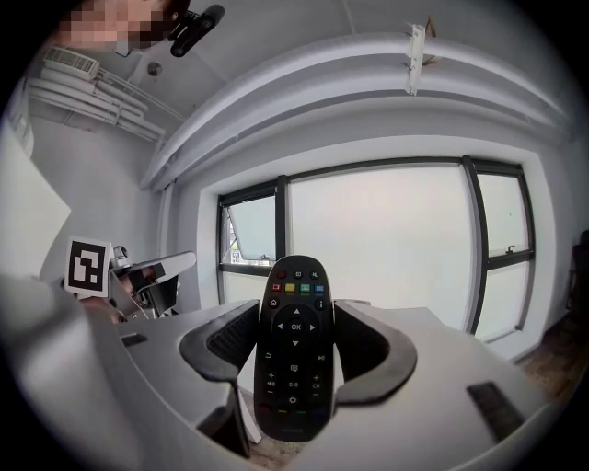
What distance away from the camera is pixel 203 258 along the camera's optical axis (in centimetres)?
132.9

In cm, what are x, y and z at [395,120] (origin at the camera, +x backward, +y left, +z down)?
(-62.8, -63.5, -73.3)

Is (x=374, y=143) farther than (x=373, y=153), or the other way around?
(x=373, y=153)

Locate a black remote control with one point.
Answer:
(294, 354)

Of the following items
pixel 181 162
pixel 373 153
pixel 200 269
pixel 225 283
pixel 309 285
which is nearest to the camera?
pixel 309 285

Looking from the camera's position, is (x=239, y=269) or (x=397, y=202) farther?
(x=239, y=269)

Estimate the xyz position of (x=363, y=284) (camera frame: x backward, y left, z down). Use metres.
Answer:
(-0.961, -0.512, 0.389)

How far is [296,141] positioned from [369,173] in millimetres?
626

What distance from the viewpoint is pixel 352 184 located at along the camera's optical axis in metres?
1.048

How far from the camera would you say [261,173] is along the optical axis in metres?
1.146

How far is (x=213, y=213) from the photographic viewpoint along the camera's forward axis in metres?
1.476

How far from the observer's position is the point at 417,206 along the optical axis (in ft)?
2.747

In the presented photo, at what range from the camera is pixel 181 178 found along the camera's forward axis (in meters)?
1.436

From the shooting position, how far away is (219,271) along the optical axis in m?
1.472

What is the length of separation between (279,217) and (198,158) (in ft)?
3.121

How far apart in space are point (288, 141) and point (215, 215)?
1.178 meters

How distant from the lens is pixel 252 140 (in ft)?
3.331

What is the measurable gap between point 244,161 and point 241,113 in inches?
16.84
